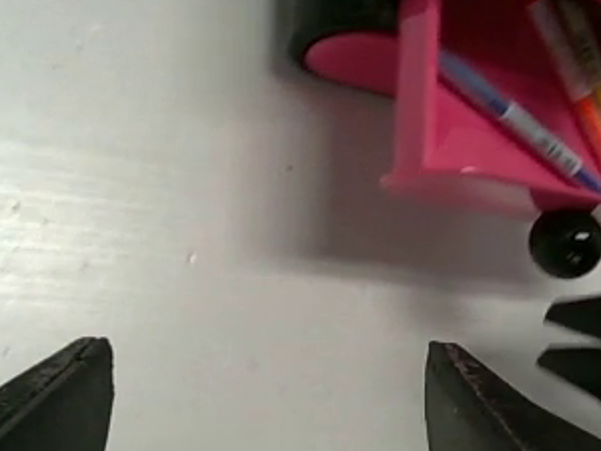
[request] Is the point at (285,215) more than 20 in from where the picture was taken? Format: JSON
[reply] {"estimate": false}
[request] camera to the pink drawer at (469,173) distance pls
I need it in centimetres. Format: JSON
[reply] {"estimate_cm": 28.2}
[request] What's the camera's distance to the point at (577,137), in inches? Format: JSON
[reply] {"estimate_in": 14.5}
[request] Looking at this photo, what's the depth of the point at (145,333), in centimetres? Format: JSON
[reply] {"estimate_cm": 31.8}
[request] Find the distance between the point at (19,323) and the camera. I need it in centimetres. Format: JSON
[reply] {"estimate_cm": 29.3}
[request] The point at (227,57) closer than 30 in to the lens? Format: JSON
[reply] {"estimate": true}
